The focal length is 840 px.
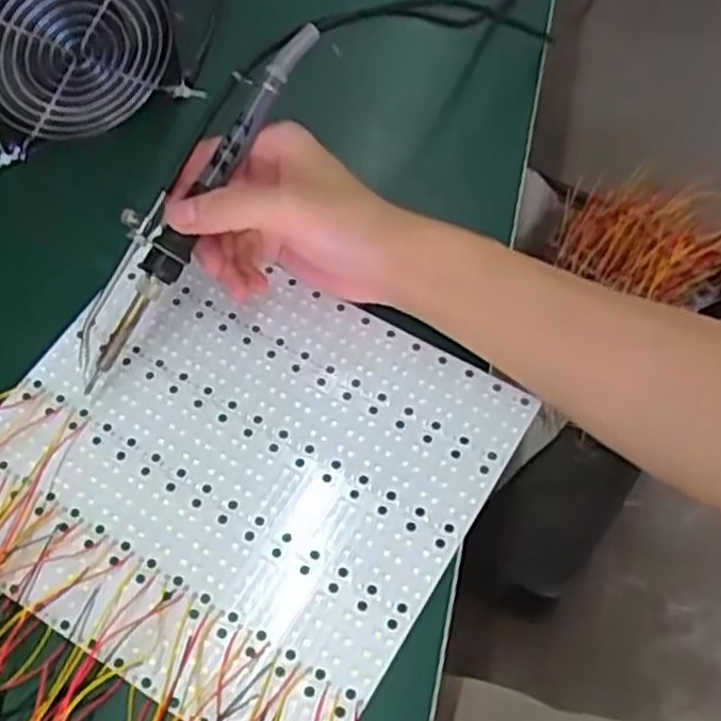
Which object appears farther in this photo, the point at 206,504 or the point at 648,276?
the point at 648,276

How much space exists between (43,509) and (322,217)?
7.85 inches

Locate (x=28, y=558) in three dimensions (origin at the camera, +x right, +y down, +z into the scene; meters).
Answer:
(-0.158, 0.094, 0.381)

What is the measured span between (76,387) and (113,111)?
7.28 inches

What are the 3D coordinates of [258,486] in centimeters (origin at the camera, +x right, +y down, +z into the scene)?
(-5.1, 6.3, 41.2)

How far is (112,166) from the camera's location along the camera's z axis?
537 millimetres

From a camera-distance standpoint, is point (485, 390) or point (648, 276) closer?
point (485, 390)

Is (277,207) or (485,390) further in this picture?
(485,390)

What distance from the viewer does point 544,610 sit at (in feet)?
3.458

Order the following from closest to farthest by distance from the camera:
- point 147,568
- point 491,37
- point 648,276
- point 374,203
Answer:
point 147,568
point 374,203
point 491,37
point 648,276

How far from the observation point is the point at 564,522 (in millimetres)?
1076

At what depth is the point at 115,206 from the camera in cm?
54.3

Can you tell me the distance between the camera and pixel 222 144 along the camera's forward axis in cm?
42.6

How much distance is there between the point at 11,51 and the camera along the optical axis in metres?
0.455

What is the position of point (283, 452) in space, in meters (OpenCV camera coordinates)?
(-0.039, 0.047, 0.423)

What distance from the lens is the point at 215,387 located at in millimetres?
441

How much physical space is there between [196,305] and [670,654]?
2.961 feet

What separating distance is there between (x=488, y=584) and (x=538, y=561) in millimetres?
69

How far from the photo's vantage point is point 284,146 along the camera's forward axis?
43.1 centimetres

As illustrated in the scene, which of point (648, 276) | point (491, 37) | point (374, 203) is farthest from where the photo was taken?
point (648, 276)

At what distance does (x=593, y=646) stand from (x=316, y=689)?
2.626 feet

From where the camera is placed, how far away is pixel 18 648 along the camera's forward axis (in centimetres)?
36.4

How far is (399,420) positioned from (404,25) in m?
0.231
